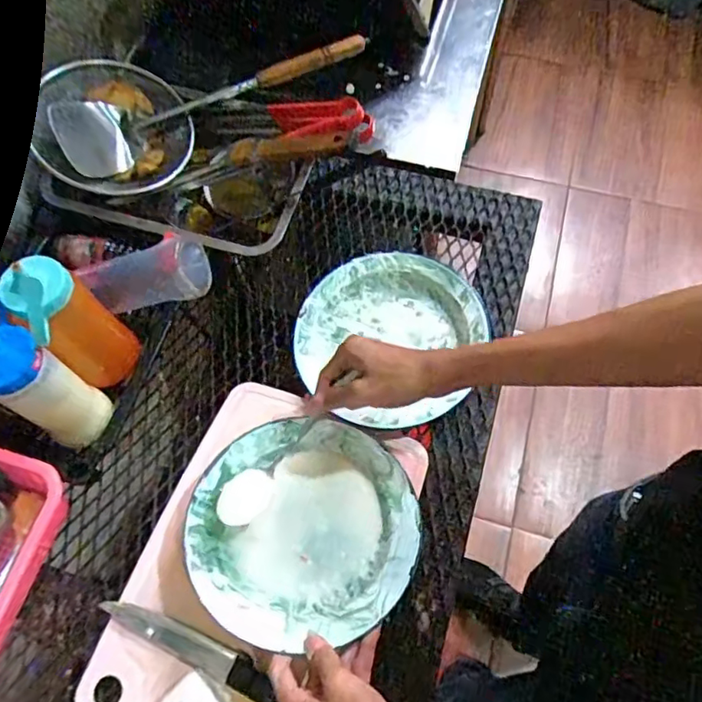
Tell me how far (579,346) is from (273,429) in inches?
12.31

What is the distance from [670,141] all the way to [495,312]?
1.472 meters

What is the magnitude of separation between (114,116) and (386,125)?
35.1 centimetres

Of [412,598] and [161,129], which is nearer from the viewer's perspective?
[412,598]

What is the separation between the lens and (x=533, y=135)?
174.7 centimetres

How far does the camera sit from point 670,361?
391mm

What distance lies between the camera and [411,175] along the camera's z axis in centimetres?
74.6

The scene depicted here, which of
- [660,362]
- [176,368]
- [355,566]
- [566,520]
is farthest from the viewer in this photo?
[566,520]

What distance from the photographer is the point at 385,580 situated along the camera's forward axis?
515 millimetres

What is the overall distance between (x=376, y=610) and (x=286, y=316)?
35.9cm

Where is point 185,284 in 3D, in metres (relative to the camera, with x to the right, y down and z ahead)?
(-0.176, -0.070, 0.605)

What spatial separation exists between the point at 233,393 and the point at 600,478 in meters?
1.010

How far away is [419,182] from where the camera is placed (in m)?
0.742

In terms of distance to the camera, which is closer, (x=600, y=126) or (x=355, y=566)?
(x=355, y=566)

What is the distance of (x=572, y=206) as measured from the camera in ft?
5.579

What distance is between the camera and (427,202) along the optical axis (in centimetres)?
73.2

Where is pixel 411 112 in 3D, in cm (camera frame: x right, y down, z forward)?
(8.4, -33.5, 79.8)

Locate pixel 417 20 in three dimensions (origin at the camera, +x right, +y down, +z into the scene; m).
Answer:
(0.090, -0.451, 0.776)

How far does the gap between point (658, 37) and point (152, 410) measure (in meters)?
1.916

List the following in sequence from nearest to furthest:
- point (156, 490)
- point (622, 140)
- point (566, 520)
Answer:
point (156, 490), point (566, 520), point (622, 140)

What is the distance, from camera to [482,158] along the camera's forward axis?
1676mm

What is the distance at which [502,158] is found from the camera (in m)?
1.683

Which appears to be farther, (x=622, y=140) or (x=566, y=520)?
(x=622, y=140)
